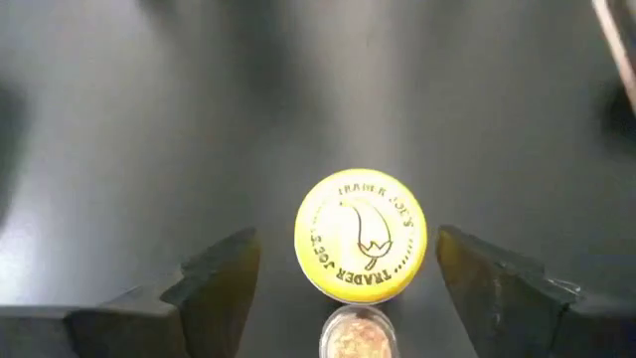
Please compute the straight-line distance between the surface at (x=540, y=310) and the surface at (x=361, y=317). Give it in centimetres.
11.1 centimetres

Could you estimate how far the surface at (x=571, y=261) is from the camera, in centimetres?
Its depth is about 20.4 centimetres.

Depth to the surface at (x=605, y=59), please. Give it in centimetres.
Somewhere near 24.7 centimetres.

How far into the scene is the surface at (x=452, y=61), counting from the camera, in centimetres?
About 25.9 centimetres from the camera.

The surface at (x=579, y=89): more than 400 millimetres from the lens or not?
nope

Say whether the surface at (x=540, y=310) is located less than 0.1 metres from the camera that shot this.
yep

